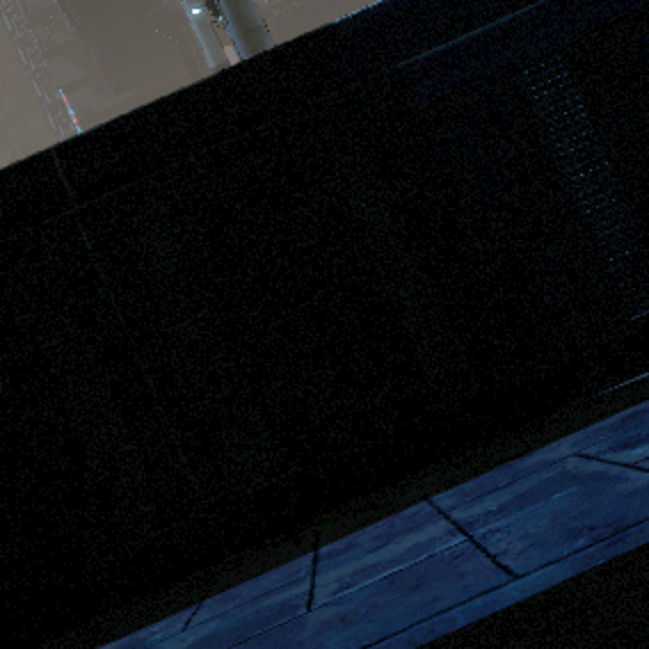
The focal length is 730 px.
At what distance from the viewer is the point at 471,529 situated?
1768mm

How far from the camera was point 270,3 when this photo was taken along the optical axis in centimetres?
5282

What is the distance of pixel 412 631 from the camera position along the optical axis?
1.23 metres

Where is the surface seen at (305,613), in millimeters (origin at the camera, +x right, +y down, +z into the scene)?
(-45, 689, 1664)

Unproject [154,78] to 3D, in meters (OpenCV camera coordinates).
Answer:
(-12.82, -18.15, 57.78)

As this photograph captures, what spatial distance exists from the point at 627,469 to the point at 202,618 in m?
1.29

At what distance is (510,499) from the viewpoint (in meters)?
1.90

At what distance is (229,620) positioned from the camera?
6.34ft

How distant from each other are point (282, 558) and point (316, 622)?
1.00 meters

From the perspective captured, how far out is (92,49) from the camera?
5293cm

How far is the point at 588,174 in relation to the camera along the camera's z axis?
322cm

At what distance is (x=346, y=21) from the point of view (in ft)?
11.4

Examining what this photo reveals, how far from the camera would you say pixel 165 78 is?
5961cm

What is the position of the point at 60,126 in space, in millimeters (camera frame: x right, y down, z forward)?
(-22686, -16568, 65475)
